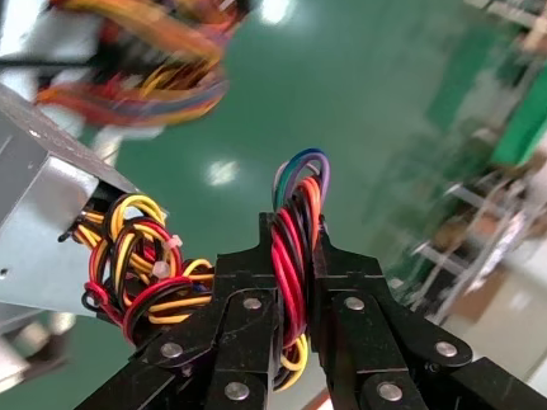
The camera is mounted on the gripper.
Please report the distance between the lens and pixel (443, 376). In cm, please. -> 9.8 cm.
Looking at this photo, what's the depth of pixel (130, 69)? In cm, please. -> 46.6 cm.
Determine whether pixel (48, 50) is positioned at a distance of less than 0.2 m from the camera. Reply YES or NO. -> NO.
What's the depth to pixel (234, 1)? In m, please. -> 0.459 m.
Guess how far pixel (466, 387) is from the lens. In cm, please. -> 9.4 cm.
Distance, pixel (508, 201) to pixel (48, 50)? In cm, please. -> 694.1 cm.
